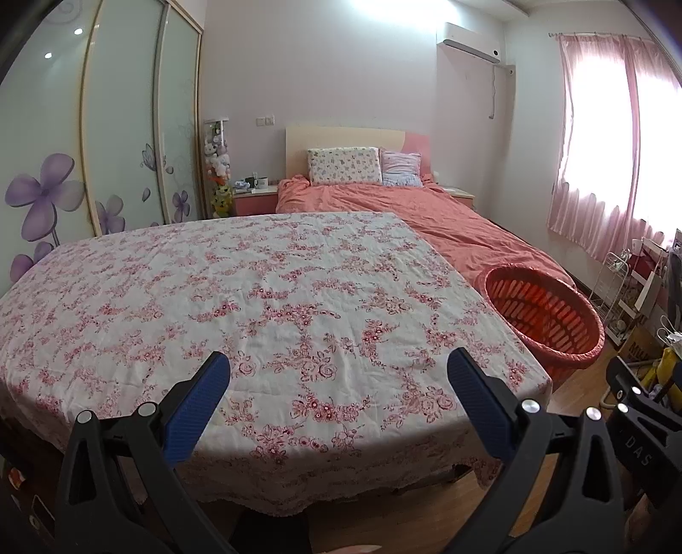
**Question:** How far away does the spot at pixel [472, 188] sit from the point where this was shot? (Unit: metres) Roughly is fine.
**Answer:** 2.83 m

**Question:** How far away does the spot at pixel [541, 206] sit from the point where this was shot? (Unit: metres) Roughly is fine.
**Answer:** 2.16 m

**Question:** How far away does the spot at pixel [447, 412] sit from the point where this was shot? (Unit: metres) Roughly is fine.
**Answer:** 0.19 m

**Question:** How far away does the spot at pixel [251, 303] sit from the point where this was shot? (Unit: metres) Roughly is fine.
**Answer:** 0.32 m

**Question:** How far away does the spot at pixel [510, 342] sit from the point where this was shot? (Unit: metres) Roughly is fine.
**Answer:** 0.26 m

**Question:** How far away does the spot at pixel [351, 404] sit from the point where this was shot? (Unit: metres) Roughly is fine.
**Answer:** 0.20 m

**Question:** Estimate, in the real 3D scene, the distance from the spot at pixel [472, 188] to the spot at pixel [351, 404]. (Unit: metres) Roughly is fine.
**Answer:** 3.33 m

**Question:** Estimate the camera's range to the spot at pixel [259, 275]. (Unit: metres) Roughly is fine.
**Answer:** 0.38 m

